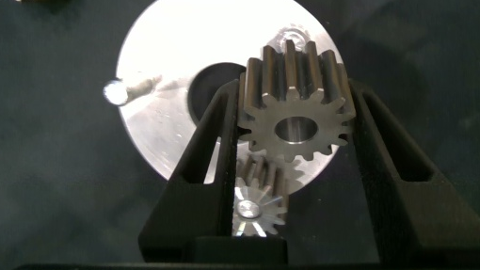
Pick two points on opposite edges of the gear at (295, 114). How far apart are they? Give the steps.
True size ≈ 3.9 cm
Opposite edges: (283, 54), (304, 159)
Size in the image = sqrt((304 - 283)^2 + (159 - 54)^2) = 107 px
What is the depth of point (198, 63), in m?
0.172
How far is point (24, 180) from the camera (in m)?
0.225
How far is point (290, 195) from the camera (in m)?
0.200
